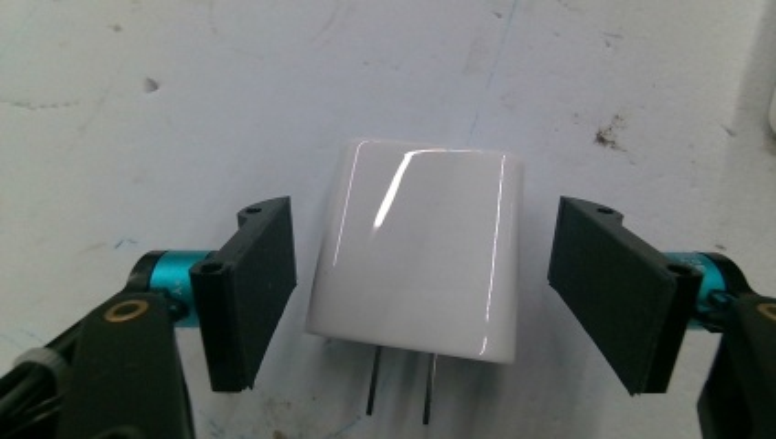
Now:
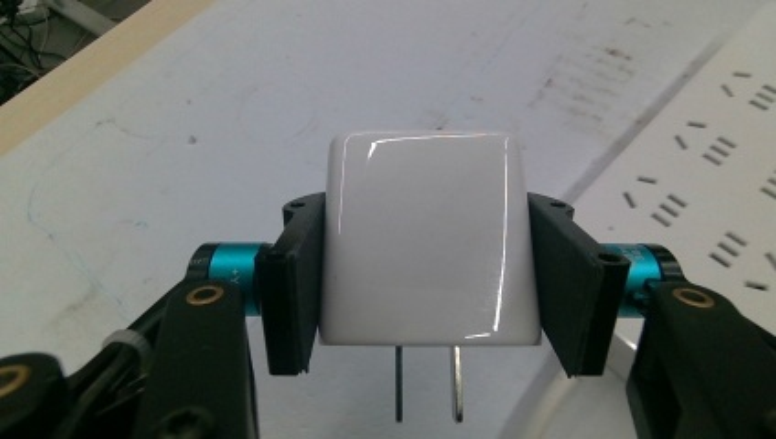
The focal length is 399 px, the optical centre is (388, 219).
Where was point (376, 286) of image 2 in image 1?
moved
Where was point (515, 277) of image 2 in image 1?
moved
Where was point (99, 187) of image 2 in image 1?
[18, 209]
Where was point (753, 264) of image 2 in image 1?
out of view
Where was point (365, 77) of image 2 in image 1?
out of view
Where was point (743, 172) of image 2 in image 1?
out of view
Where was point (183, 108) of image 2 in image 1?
[111, 42]
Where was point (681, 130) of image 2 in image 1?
out of view
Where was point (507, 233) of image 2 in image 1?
moved
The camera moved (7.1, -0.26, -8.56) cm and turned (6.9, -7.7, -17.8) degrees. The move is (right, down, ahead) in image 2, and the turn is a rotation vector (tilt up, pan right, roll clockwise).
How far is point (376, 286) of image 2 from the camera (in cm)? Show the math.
In image 1: it moved, so can't triangulate
Depth ≈ 7.7 cm
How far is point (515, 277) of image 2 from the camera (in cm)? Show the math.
In image 1: it moved, so can't triangulate
Depth ≈ 7.7 cm
